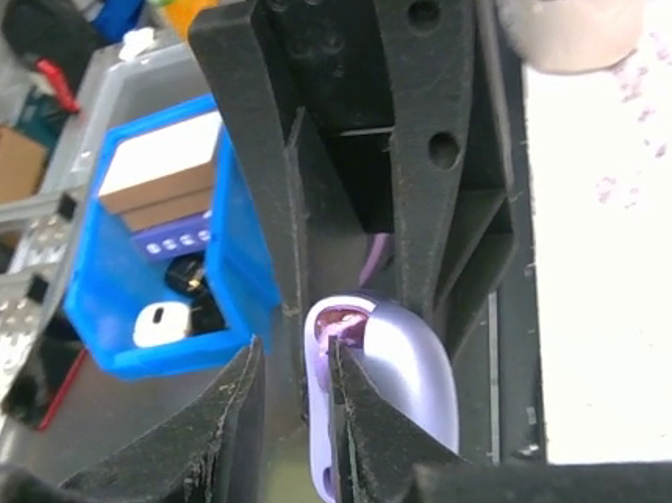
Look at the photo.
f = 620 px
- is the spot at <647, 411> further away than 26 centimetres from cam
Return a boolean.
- true
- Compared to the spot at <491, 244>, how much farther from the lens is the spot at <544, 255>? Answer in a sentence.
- Depth difference is 28.6 centimetres.
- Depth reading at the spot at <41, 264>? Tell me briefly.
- Approximately 72.4 centimetres.
